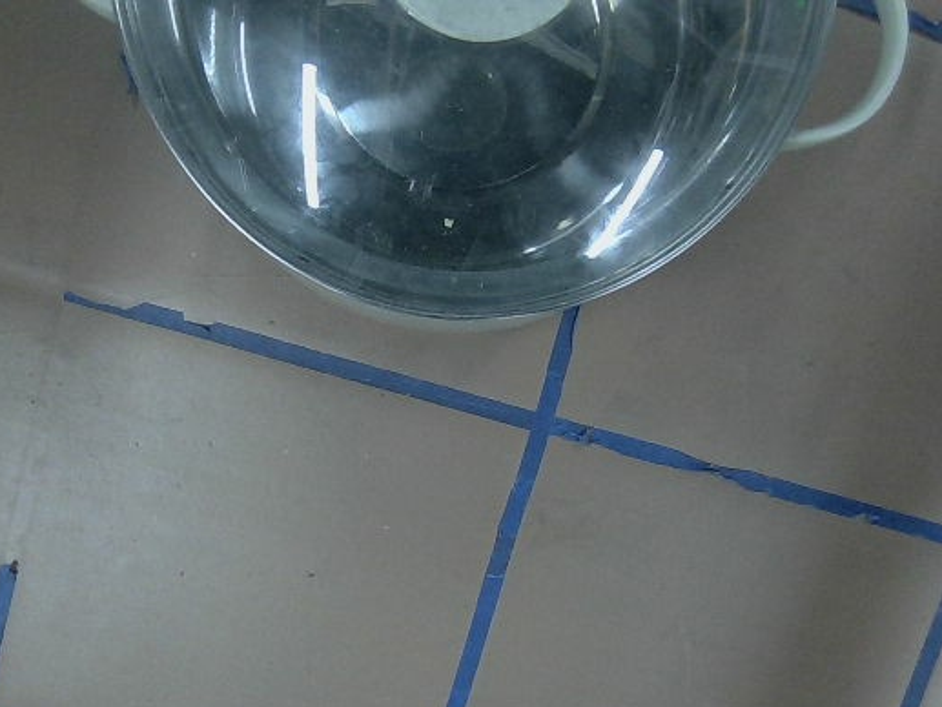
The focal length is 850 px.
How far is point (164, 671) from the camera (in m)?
0.444
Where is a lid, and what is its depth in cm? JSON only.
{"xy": [449, 159], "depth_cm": 38.0}
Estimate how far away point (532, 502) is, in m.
0.435
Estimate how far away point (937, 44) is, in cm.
40.9
